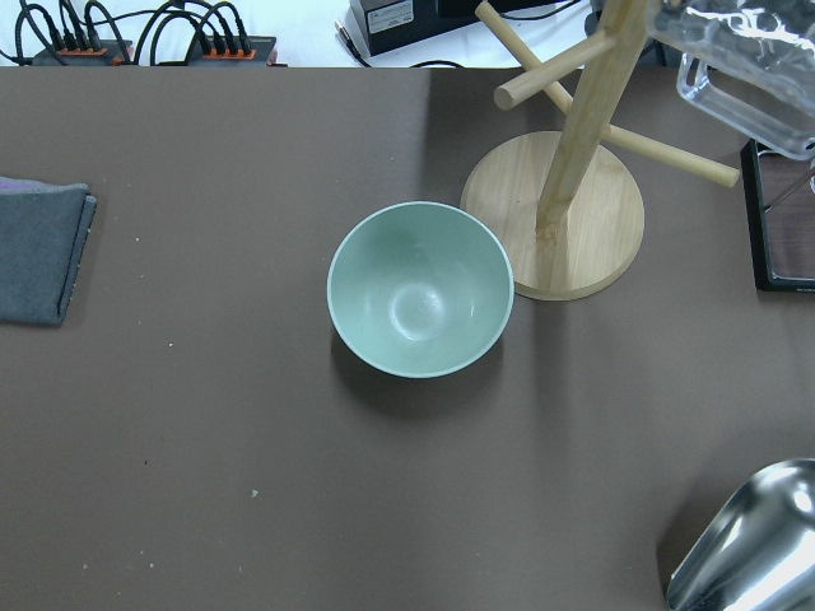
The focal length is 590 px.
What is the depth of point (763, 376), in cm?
44.8
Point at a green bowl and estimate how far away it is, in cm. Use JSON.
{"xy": [420, 276], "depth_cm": 47.3}
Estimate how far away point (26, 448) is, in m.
0.46
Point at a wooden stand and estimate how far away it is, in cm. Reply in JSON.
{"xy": [558, 200], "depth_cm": 44.2}
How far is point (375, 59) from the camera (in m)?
0.68
